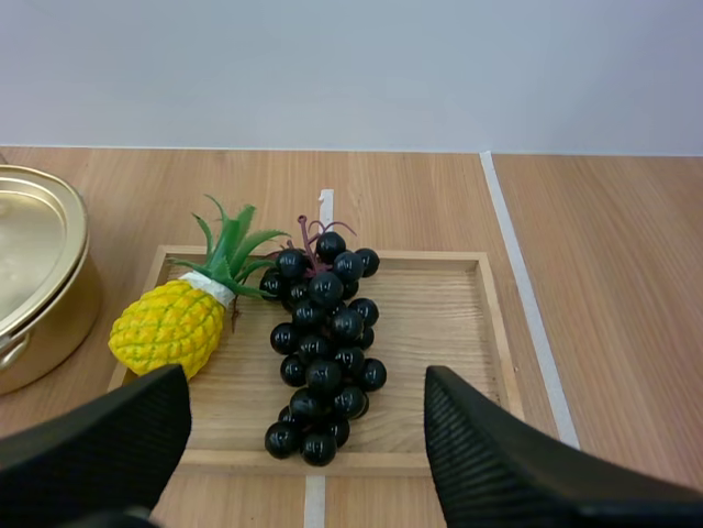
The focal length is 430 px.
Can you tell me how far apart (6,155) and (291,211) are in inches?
12.00

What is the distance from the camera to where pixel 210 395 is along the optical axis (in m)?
0.282

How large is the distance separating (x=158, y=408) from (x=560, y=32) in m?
0.400

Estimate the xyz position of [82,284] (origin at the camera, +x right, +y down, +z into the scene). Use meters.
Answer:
(-0.186, 0.011, 0.290)

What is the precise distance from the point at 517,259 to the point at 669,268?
131mm

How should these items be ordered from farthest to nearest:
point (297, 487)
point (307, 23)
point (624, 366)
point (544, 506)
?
point (307, 23), point (624, 366), point (297, 487), point (544, 506)

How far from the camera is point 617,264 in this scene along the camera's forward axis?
14.36 inches

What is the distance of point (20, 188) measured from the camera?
0.305 meters

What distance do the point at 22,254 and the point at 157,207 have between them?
0.137m

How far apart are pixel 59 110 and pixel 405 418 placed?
42.1cm

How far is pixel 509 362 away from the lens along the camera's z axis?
283mm

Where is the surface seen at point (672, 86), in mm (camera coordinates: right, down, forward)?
(293, -168, 388)

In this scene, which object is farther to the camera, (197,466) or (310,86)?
(310,86)

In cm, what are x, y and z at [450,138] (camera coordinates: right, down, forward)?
(9.9, -13.3, 43.4)

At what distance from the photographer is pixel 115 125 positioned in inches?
16.48

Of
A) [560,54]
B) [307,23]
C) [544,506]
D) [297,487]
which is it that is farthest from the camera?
[560,54]

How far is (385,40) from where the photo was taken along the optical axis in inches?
13.80

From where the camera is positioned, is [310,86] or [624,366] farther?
[310,86]

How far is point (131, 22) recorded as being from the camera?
13.24 inches

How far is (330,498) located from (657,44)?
43.7 centimetres

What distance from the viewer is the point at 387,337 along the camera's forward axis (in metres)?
0.311

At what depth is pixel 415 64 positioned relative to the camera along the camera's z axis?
1.209 feet

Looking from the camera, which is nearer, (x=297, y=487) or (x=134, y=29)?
(x=297, y=487)
